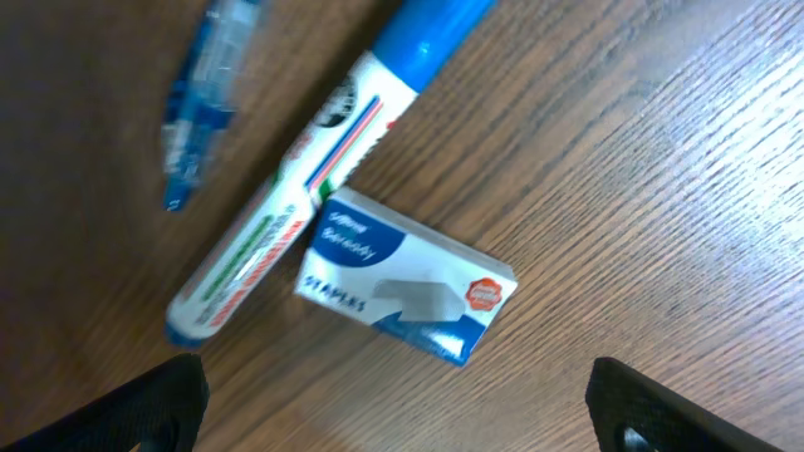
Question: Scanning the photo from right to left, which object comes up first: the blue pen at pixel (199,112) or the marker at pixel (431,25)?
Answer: the marker

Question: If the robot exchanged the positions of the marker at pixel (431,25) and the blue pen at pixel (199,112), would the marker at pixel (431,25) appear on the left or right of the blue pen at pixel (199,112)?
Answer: left

